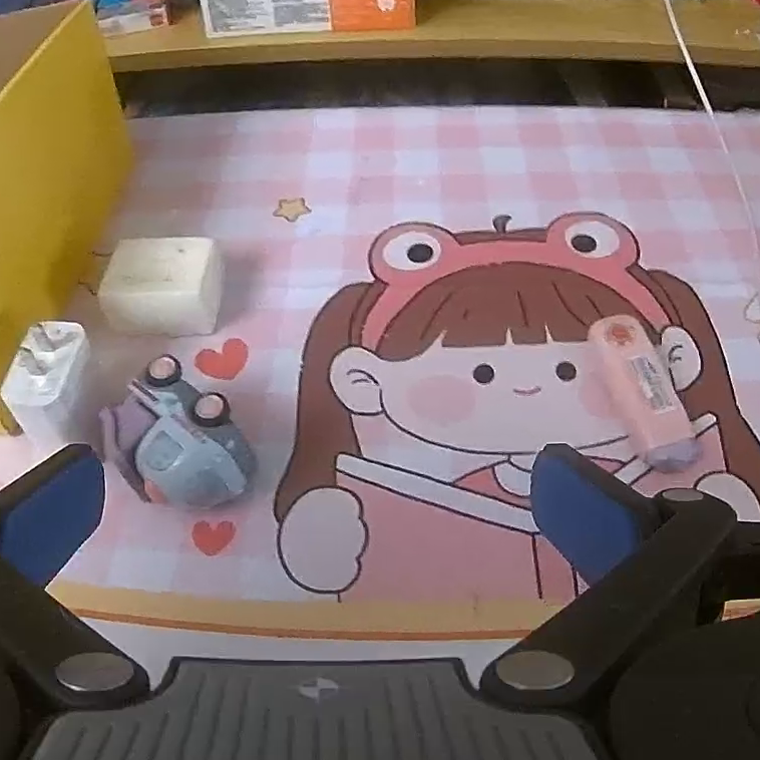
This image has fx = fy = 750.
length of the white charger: 5 centimeters
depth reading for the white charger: 28 centimeters
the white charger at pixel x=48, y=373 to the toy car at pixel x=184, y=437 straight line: 6 centimeters
